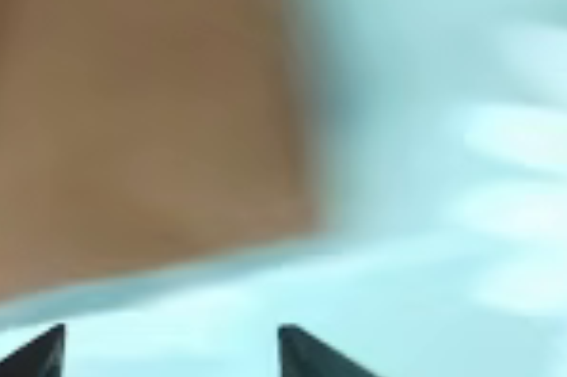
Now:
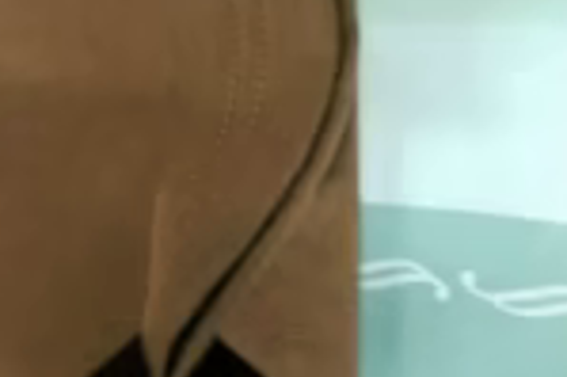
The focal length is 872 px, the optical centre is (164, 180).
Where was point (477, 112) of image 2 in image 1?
out of view
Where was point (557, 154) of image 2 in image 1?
out of view
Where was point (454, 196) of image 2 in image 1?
out of view
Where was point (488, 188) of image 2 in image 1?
out of view
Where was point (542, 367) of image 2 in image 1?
out of view
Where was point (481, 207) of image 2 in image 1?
out of view
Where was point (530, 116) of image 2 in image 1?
out of view
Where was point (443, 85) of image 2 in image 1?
out of view
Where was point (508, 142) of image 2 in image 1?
out of view
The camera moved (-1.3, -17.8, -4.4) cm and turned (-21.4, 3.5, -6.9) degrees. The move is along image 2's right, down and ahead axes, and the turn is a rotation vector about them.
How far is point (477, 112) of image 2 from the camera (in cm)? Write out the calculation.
Match in image 1: out of view, so can't triangulate
Depth by eye ≈ 18.6 cm
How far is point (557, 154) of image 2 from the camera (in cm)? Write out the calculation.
Match in image 1: out of view, so can't triangulate
Depth by eye ≈ 18.3 cm
